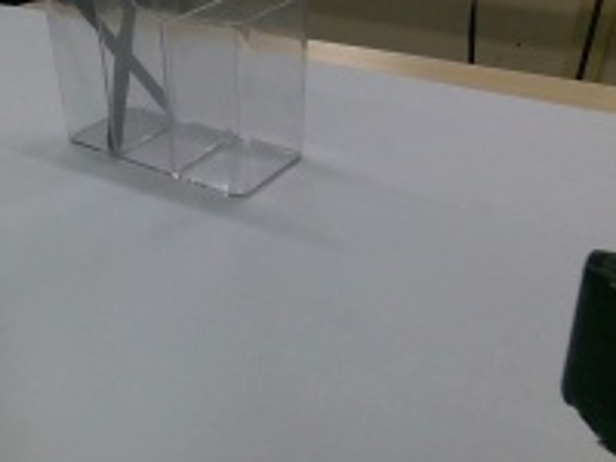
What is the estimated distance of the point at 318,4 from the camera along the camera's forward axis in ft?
5.279

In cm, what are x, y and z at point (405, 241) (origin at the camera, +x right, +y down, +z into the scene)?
(3.9, 0.5, 29.4)

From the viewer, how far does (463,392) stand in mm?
223

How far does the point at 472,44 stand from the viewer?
1506 millimetres

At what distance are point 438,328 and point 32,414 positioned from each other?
0.467 feet

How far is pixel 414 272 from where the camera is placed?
0.276 metres

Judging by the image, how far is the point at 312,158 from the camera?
1.166 ft

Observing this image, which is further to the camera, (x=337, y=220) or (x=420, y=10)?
(x=420, y=10)

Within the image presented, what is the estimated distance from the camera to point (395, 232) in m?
0.300

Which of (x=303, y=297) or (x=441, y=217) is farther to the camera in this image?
(x=441, y=217)

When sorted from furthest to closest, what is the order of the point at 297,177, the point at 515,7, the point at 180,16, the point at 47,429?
the point at 515,7
the point at 297,177
the point at 180,16
the point at 47,429

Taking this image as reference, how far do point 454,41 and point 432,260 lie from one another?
1.331 meters

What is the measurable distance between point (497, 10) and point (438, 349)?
1354mm

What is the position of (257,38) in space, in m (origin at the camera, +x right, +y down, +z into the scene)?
(-0.022, -0.082, 0.287)

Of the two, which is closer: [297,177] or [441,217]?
[441,217]

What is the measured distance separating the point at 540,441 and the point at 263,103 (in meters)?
0.178

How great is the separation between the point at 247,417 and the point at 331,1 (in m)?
1.507

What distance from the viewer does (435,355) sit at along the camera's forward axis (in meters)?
0.237

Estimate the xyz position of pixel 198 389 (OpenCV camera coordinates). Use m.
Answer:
(-0.036, 0.052, 0.217)

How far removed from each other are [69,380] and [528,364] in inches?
5.96

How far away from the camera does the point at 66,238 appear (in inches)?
11.27

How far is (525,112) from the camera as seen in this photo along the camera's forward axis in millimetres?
407

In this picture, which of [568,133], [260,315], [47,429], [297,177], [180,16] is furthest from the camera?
[568,133]
